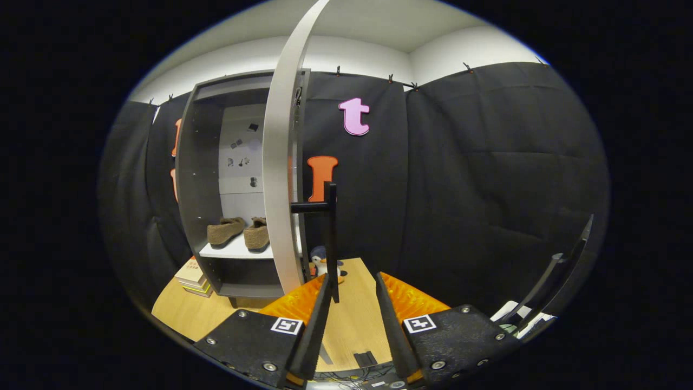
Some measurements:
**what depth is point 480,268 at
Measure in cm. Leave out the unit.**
54.9

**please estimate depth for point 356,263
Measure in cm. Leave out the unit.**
90.8

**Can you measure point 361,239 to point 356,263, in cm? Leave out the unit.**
15.7

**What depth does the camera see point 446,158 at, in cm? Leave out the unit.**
69.7

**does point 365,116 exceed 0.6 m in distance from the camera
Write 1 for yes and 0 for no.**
1

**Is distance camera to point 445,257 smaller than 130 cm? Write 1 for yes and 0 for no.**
1

